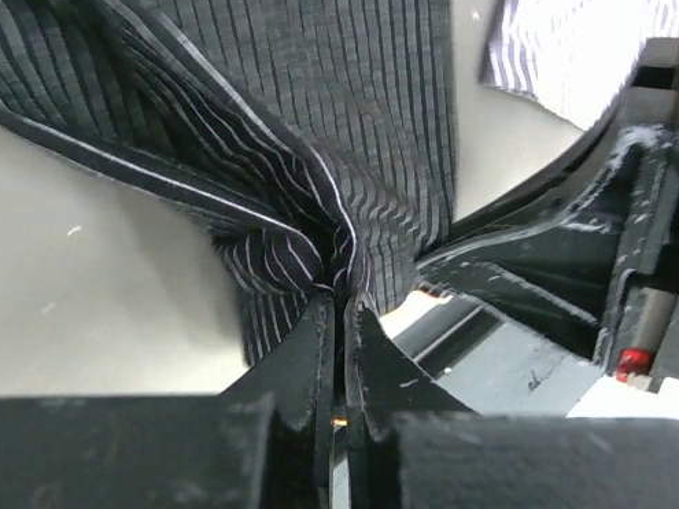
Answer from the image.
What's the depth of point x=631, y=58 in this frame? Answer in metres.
0.306 metres

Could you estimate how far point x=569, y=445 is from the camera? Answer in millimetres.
33 millimetres

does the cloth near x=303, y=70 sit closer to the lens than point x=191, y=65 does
no

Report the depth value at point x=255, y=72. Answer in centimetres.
16.2 centimetres

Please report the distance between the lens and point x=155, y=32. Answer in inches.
5.5 inches

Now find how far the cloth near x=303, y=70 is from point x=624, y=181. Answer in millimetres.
101 millimetres

